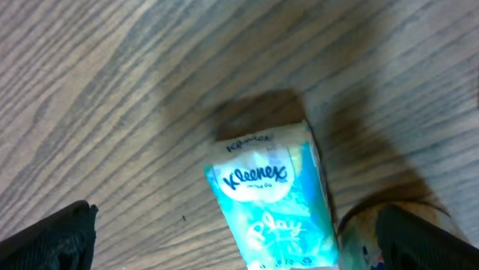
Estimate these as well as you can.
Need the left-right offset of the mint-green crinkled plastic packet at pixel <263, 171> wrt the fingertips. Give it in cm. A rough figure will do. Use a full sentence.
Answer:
Centering the tool tip on the mint-green crinkled plastic packet calls for a sideways translation of 1 cm right.
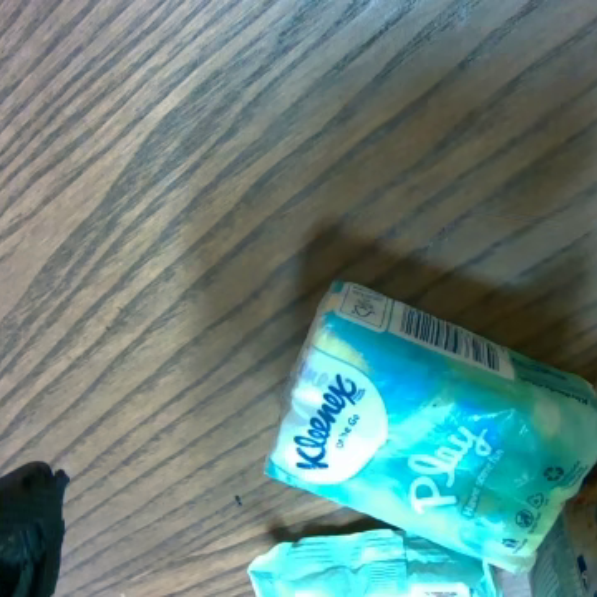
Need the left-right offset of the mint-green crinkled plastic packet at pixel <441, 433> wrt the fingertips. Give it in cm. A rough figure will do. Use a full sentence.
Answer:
Centering the tool tip on the mint-green crinkled plastic packet at pixel <441, 433> calls for a sideways translation of 2 cm right.
